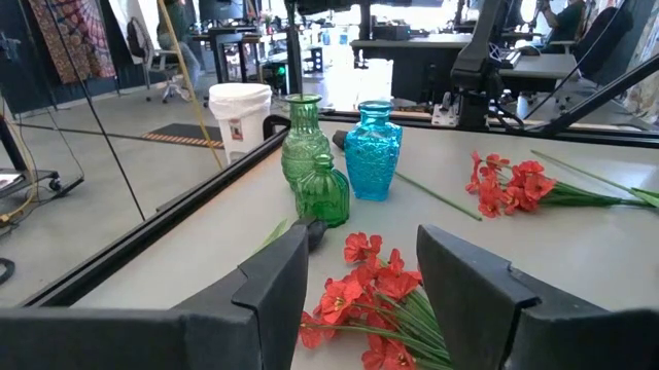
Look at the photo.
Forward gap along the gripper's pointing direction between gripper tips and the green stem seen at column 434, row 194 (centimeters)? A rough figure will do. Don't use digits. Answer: Thirty-four centimetres.
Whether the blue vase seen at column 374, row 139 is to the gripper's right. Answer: Yes.
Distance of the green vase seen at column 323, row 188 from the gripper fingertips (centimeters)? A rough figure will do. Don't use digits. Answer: Twenty-nine centimetres.
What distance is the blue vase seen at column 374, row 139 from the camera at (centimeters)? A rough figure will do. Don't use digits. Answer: Forty-two centimetres.
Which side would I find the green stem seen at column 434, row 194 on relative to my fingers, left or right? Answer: Right.
